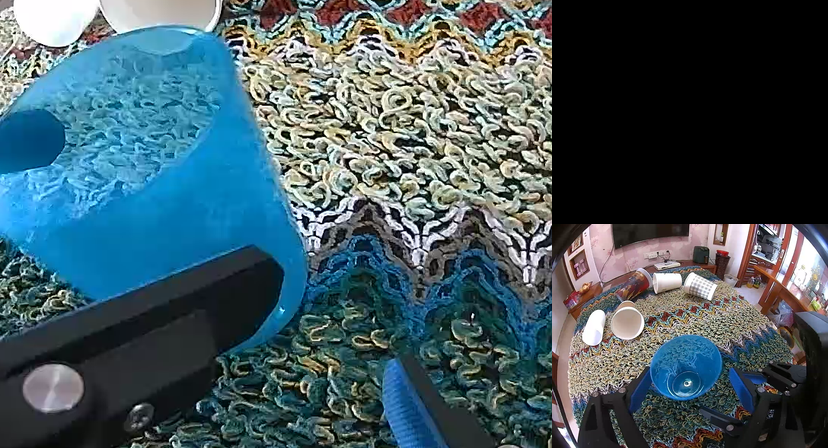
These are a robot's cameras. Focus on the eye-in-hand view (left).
Distance from the spot at 7,272 to the spot at 227,297, in m? Format: JSON
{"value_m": 0.193}

Distance from the spot at 219,3 to the spot at 383,283, in m? Format: JSON
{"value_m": 0.160}

Distance from the spot at 228,90 to the spot at 225,336, in m? Format: JSON
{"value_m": 0.048}

Distance of the spot at 219,3 from the lens, in m? Format: JSON
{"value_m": 0.221}

Where along the depth axis is the spot at 7,272, counting from the camera, in m? Format: JSON
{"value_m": 0.213}

is the spot at 383,283 nearer to camera compared to the spot at 228,90
Format: JSON
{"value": false}

